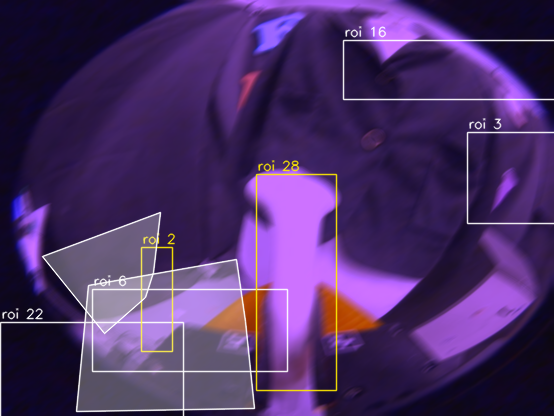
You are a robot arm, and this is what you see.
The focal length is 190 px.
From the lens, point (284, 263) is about 4.7 in away.
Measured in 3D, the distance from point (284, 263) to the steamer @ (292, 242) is 0.7 in.
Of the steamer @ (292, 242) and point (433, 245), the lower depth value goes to the steamer @ (292, 242).
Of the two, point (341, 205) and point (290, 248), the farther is point (341, 205).
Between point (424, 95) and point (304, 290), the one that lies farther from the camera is point (424, 95).
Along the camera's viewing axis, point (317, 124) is 9.1 in out.
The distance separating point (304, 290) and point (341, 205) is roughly 6.4 in.
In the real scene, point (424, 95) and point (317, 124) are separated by 7.1 in, point to point.
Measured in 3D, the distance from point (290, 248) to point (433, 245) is 9.4 in.
